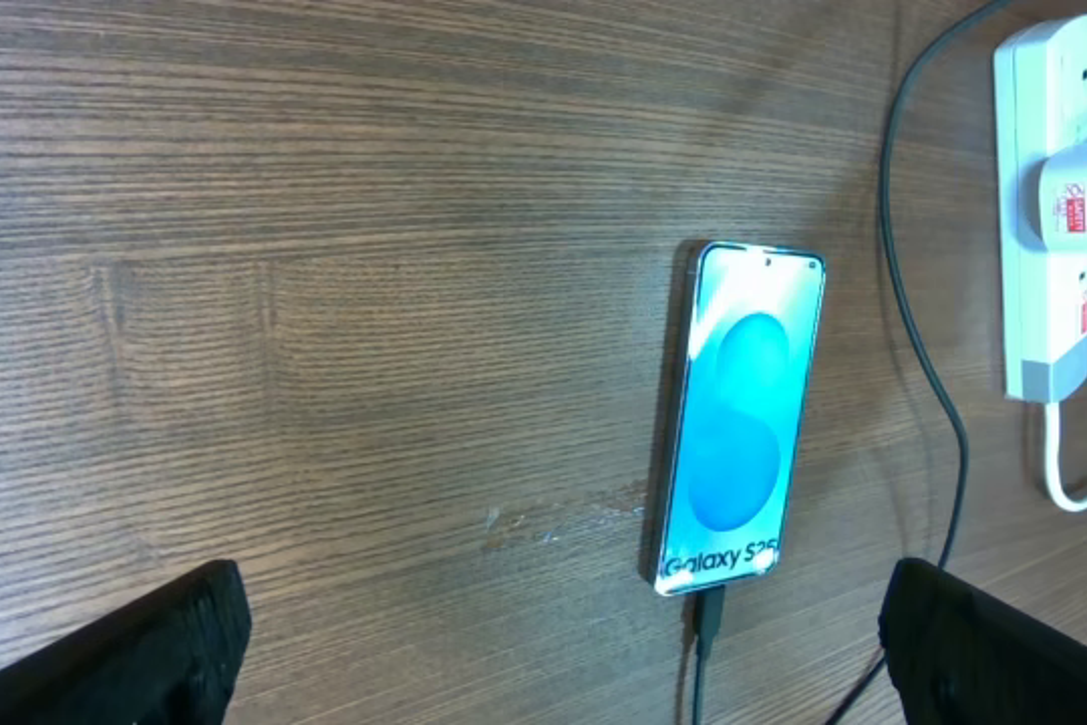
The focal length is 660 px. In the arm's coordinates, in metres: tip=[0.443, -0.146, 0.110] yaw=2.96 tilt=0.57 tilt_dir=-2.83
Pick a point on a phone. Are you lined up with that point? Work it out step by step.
Phone: pixel (749, 325)
Spot straight below the gripper: (370, 402)
Gap right in the picture ≈ 0.149 m
Gap up in the picture ≈ 0.015 m
Picture right, in the arm's axes = (cos(yaw), sin(yaw)) = (cos(2.96), sin(2.96)) = (-0.984, 0.181)
Picture up, in the arm's axes = (-sin(yaw), cos(yaw)) = (-0.181, -0.984)
Move = gap right × picture right + gap up × picture up = 0.149 × (-0.984, 0.181) + 0.015 × (-0.181, -0.984) = (-0.149, 0.012) m
New position = tip + move = (0.443, -0.146) + (-0.149, 0.012) = (0.294, -0.134) m
Distance to move = √((-0.149)² + 0.012²) = 0.149 m
Lined up (within 0.02 m)? 0.149 ≥ 0.02, so no
